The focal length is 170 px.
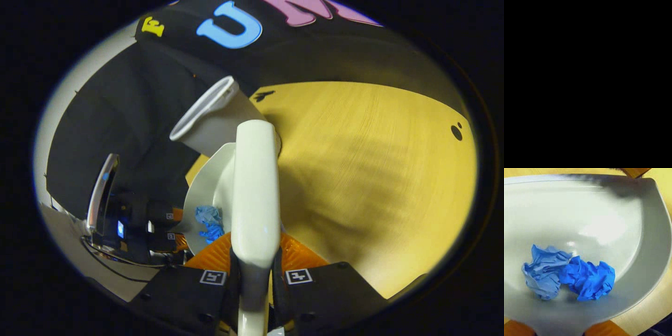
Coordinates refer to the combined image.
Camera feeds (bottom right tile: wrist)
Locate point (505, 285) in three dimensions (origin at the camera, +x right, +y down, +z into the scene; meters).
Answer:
(-0.077, 0.036, 0.143)

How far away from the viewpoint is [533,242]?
15.8 cm

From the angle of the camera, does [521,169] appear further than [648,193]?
Yes

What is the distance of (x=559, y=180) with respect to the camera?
155 millimetres

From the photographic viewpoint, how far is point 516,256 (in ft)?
0.50

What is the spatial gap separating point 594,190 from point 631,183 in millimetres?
43

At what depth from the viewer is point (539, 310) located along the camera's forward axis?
12.7 cm

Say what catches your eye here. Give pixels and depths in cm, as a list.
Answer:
- white dustpan (516, 213): 15.6 cm

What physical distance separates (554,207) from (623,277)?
4.06 inches

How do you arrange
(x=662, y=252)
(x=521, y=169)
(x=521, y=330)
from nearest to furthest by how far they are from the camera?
(x=521, y=330) < (x=662, y=252) < (x=521, y=169)

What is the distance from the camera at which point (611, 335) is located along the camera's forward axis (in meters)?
0.10

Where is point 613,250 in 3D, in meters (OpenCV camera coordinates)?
(0.026, -0.002, 0.167)

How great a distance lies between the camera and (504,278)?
0.479 ft

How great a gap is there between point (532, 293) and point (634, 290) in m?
0.09

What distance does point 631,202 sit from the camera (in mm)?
170

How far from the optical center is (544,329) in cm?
10.6

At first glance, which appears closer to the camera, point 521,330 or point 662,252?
point 521,330

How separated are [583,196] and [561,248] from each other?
65mm
